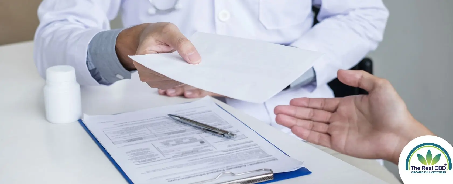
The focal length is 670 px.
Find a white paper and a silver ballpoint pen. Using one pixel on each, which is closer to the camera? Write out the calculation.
White paper: at (235, 66), depth ≈ 91.4 cm
Silver ballpoint pen: at (204, 127), depth ≈ 101.2 cm
Comparison: 91.4 < 101.2
Answer: white paper
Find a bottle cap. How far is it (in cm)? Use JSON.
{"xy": [60, 73], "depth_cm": 102.7}
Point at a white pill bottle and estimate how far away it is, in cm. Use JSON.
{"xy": [62, 95], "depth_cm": 103.9}
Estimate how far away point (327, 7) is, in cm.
137.6
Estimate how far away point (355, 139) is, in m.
1.139
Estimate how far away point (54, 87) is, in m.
1.038
